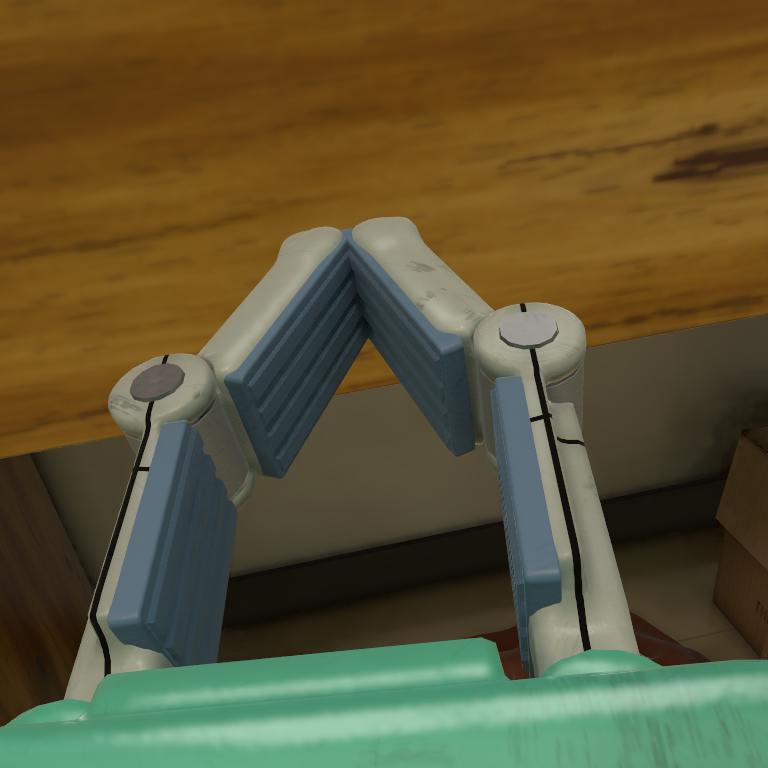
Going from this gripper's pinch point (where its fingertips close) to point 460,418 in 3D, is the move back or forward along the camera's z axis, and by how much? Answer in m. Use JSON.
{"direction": "back", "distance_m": 0.024}

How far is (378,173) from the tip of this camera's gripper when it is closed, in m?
0.06

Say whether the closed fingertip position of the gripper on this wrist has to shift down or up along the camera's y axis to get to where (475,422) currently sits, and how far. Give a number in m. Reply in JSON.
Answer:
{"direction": "down", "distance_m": 0.021}

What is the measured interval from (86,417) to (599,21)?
0.16m

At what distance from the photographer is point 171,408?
0.09 metres

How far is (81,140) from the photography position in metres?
0.15

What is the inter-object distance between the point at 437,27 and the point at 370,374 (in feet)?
0.29

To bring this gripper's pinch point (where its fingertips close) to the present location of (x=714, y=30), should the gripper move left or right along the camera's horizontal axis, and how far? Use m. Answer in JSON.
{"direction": "right", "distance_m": 0.084}

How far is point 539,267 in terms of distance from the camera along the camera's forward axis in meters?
0.19

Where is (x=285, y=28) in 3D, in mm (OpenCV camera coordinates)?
(-21, -77, 149)

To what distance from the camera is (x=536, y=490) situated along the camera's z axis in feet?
0.24

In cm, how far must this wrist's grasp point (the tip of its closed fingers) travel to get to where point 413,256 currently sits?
1.8

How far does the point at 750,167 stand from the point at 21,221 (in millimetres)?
184

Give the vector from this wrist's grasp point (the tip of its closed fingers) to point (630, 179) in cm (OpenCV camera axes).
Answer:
(6.9, -3.8, 5.3)

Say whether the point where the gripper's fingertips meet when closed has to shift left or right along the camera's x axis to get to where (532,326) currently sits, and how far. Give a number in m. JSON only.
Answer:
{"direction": "right", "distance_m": 0.025}

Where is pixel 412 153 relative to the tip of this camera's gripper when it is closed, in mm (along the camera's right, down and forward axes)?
(12, -41, 40)

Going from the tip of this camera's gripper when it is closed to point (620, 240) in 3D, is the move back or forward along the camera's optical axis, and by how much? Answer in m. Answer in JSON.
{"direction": "forward", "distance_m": 0.061}

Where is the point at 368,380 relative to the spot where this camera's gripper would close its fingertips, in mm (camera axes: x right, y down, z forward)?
(0, 14, 69)

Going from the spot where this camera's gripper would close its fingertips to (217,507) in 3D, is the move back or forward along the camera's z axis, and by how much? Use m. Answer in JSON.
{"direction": "back", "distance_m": 0.031}

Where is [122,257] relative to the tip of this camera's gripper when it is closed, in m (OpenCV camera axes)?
(-0.059, -0.015, 0.041)
